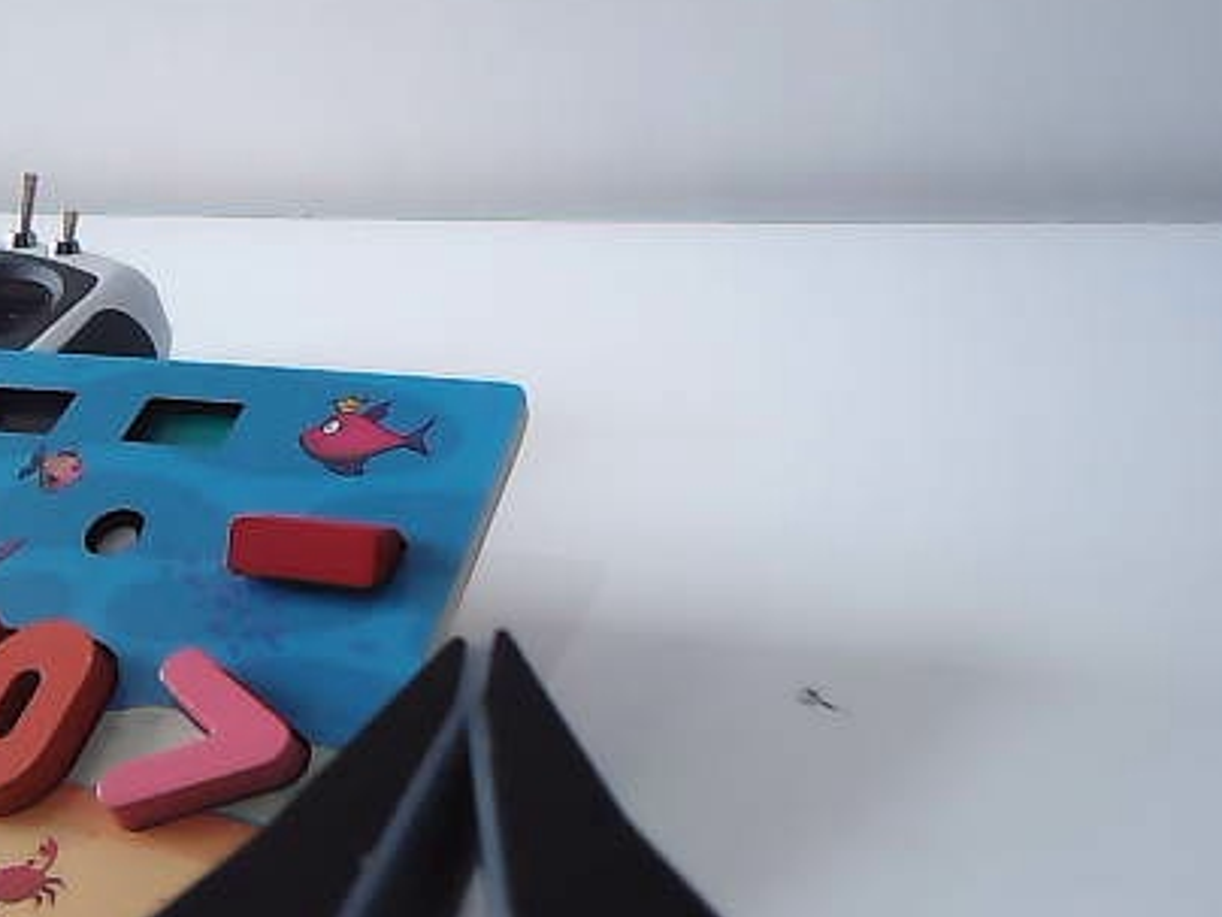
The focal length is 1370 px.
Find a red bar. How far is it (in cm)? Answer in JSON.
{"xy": [276, 546], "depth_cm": 26.8}
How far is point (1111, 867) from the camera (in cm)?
24.5
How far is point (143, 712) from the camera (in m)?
0.255
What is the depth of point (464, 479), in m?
0.284
